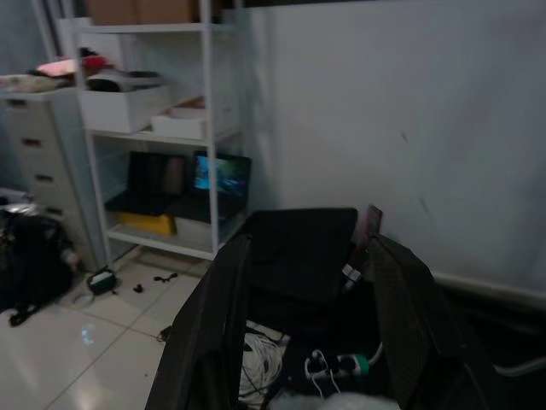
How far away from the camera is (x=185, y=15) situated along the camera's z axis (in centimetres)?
101.5

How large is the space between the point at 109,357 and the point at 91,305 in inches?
11.51

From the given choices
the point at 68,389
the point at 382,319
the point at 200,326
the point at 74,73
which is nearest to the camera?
the point at 200,326

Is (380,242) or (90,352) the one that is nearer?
(380,242)

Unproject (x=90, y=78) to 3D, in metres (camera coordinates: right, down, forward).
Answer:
(-0.606, -0.417, 1.162)

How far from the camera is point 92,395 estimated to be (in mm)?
1025

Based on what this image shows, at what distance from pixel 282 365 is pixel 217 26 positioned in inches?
40.87

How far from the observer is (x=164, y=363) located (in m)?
0.075

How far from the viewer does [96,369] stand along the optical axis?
109.8cm

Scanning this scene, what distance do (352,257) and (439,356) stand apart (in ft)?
3.236

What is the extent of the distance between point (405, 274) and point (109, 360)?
50.33 inches

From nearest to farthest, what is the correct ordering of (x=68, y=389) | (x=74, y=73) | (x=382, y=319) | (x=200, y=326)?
(x=200, y=326) < (x=382, y=319) < (x=68, y=389) < (x=74, y=73)

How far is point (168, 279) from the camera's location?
4.833ft

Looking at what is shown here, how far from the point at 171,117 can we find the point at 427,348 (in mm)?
1179

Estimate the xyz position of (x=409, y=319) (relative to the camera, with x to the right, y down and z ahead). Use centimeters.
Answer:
(3.0, 2.5, 7.6)

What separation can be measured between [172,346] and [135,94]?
1.253m

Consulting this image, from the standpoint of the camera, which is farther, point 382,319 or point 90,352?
point 90,352

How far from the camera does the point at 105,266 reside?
1.479 m

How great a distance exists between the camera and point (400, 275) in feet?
0.274

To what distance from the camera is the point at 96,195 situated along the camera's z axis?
1.356m

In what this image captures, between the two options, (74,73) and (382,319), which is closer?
(382,319)

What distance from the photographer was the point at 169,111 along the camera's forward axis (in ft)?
3.878

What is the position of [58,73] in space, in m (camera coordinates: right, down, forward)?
(-0.781, -0.476, 1.273)
